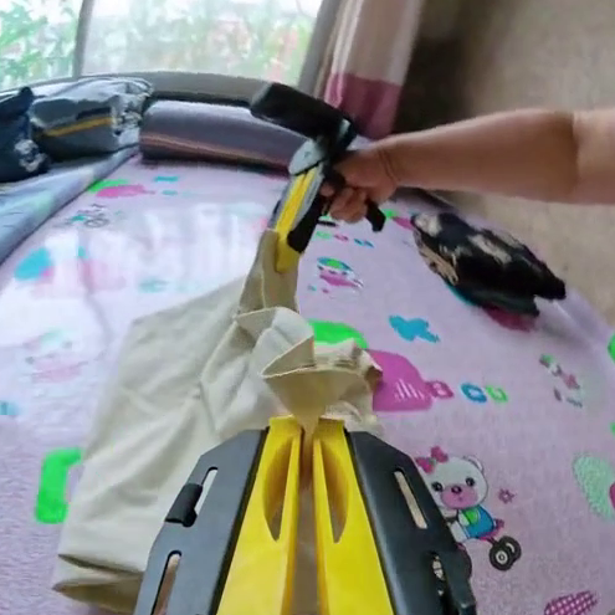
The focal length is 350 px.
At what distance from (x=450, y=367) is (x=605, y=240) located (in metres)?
0.812

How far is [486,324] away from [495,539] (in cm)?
54.7

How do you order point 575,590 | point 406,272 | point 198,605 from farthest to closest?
point 406,272 > point 575,590 > point 198,605

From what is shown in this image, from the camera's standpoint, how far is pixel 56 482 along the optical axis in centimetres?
27.6

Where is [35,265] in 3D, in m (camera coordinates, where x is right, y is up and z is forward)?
(-0.569, 0.135, 0.632)

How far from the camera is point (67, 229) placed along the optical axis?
2.571 feet

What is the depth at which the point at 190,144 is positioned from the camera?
1372mm

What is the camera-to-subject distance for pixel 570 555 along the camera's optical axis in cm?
29.3

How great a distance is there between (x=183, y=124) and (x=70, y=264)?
94.2 centimetres

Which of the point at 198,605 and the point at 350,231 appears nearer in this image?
the point at 198,605

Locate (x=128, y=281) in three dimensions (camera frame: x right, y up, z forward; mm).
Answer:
(-328, 65, 618)

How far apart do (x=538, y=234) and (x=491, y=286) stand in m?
0.506

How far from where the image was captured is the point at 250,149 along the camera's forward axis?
1.407 metres

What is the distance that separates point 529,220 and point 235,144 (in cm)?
115.0

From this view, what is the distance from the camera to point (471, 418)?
1.551 ft

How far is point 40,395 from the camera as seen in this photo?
0.357m

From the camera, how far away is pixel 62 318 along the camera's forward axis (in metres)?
0.506

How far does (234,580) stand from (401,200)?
1.575 metres

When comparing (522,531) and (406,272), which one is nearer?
(522,531)

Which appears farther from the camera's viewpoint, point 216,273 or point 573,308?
point 573,308

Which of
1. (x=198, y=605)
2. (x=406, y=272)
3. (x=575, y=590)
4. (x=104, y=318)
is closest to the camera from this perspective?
(x=198, y=605)

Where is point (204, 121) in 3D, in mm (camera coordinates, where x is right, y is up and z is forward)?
(-403, 776, 1337)

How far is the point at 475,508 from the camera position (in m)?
0.332
